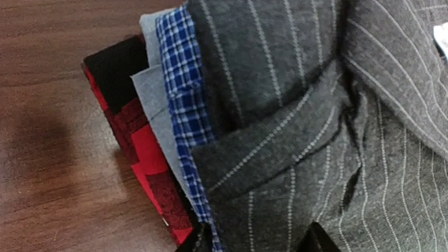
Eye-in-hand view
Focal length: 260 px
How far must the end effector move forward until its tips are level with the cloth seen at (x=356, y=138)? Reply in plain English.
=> The along-axis distance from the fingertips to the cloth seen at (x=356, y=138) works out to 0.7 in.
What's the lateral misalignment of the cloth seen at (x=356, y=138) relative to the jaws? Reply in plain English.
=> Lining my fingers up with the cloth seen at (x=356, y=138) takes a sideways move of 1.4 in right.
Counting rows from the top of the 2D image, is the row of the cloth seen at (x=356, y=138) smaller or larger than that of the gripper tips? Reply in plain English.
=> The row number is smaller for the cloth seen at (x=356, y=138).
